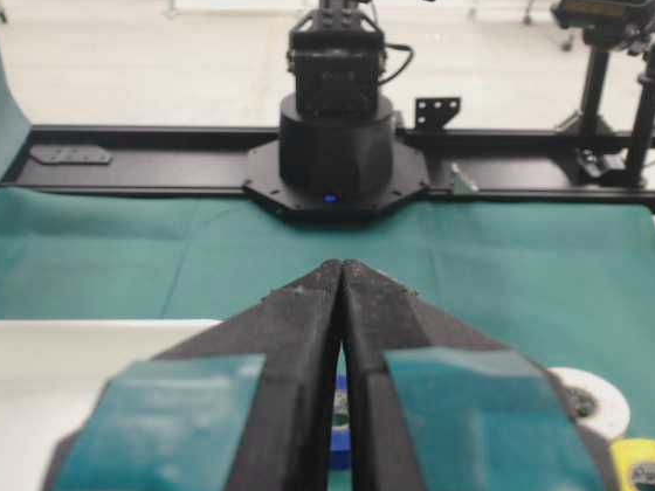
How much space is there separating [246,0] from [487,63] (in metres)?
1.43

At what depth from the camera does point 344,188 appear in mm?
789

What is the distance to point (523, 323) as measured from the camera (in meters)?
0.14

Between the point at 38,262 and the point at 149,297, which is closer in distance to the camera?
the point at 149,297

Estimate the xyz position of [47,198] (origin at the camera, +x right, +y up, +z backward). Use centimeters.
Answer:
(-30.3, 5.1, -80.8)

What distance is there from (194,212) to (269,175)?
0.304 feet

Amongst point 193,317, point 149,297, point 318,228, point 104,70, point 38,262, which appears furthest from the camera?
point 104,70

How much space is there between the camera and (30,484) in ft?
0.30

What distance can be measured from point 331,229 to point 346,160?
0.241ft

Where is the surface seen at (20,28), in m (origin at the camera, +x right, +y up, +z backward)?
(-1.582, 1.119, -3.843)

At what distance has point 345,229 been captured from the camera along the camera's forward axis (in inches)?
30.42

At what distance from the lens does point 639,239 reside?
2.505ft

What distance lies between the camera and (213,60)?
11.223 ft

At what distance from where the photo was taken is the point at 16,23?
12.826ft

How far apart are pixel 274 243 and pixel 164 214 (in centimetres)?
13.3

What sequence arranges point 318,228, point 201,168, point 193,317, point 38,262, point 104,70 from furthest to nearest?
1. point 104,70
2. point 201,168
3. point 318,228
4. point 38,262
5. point 193,317

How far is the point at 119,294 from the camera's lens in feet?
2.18

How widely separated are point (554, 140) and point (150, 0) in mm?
3843

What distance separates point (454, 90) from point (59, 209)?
8.054ft

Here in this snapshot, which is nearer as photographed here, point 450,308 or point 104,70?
point 450,308

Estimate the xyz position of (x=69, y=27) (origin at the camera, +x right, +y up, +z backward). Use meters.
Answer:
(-1.333, 1.128, -3.859)

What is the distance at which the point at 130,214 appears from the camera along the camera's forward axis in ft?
2.59

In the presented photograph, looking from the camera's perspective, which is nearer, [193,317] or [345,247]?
[193,317]
